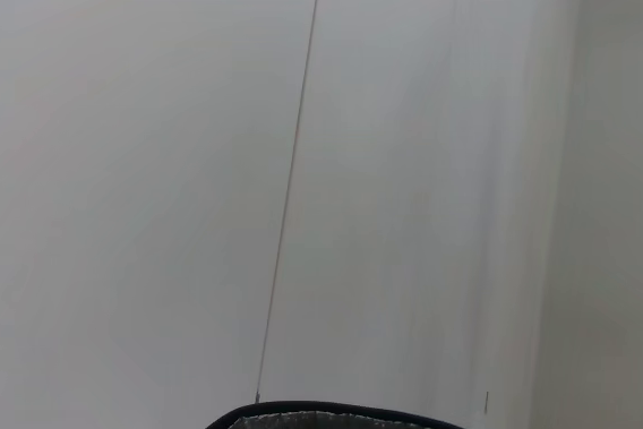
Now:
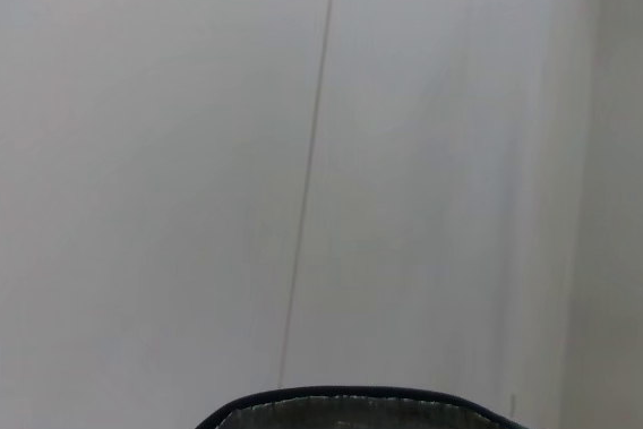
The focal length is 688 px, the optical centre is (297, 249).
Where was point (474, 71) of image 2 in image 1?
[458, 68]
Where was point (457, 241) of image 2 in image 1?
[438, 239]
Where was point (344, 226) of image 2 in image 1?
[328, 224]
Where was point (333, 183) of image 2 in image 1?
[318, 181]
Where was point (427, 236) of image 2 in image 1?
[409, 233]
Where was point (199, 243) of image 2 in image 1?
[182, 242]
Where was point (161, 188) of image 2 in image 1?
[143, 185]
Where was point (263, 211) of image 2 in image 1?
[247, 208]
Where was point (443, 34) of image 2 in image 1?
[428, 30]
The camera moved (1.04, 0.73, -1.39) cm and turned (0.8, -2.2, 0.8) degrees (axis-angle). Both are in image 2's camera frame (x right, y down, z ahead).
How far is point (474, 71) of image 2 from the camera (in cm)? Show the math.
In image 1: (458, 68)
Lens distortion: small
Without the rotation = (458, 68) rotated by (-0.8, 2.2, -0.8) degrees = (483, 74)
Parallax in x = 483 − 474 = 9 px, too small to triangulate
Depth by eye ≈ 101.5 cm
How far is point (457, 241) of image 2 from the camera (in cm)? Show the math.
In image 1: (438, 239)
Lens distortion: small
Without the rotation = (438, 239) rotated by (-0.8, 2.2, -0.8) degrees = (466, 246)
Parallax in x = 466 − 457 = 9 px, too small to triangulate
Depth by eye ≈ 99.4 cm
